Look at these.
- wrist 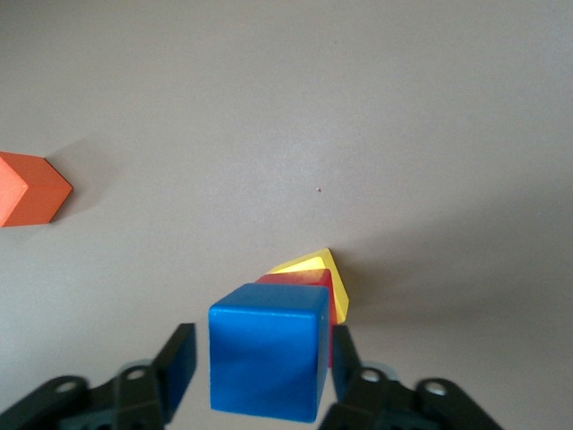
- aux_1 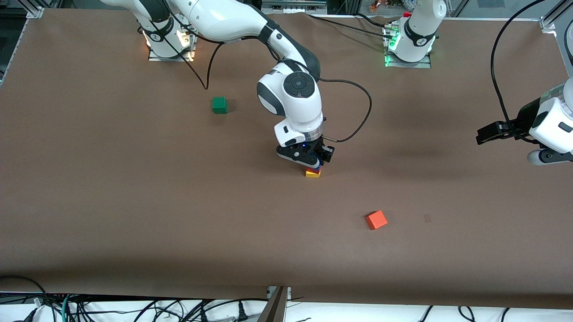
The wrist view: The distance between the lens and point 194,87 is 31.1 cm.
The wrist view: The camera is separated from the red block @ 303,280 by 21.4 cm.
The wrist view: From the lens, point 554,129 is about 25.0 cm away.
